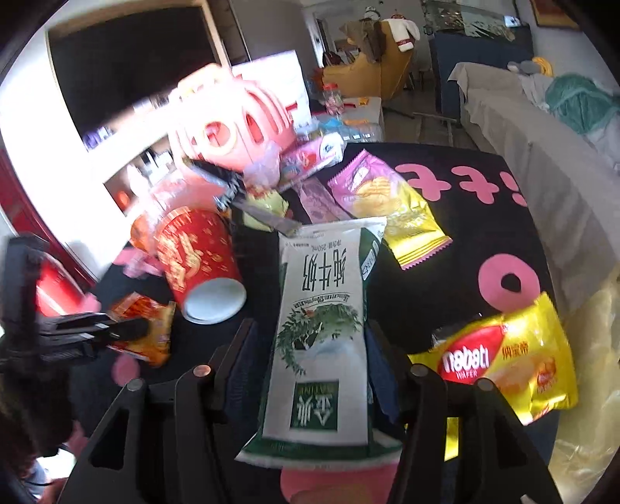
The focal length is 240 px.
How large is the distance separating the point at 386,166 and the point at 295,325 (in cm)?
16.4

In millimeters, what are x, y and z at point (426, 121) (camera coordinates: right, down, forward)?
(967, -1161, 1533)

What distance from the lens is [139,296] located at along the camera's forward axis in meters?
0.20

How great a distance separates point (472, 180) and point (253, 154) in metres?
0.27

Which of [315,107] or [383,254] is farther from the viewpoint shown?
[315,107]

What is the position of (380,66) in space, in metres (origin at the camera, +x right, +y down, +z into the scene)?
(0.541, -1.472, 1.279)

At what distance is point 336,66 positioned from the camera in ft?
5.32

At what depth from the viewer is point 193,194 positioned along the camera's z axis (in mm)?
203

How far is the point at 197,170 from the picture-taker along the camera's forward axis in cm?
20.3

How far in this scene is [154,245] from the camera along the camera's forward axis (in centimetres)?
18.5

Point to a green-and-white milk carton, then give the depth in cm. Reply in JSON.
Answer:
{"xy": [322, 310], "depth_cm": 13.4}

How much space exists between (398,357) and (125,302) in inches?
9.85

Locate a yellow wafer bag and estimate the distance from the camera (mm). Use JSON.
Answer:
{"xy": [504, 357], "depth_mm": 95}

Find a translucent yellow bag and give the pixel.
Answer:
[581,368]

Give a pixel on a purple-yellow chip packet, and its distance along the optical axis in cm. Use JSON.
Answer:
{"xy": [388, 202], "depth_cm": 19.7}

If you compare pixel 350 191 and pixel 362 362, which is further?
pixel 350 191

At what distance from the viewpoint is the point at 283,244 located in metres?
0.18

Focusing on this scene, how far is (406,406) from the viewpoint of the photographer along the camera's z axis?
0.06m

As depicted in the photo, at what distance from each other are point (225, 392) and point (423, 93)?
3.54 metres

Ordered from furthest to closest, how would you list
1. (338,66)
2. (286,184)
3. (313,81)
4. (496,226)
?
(313,81) → (338,66) → (286,184) → (496,226)

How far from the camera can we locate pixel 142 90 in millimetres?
1129
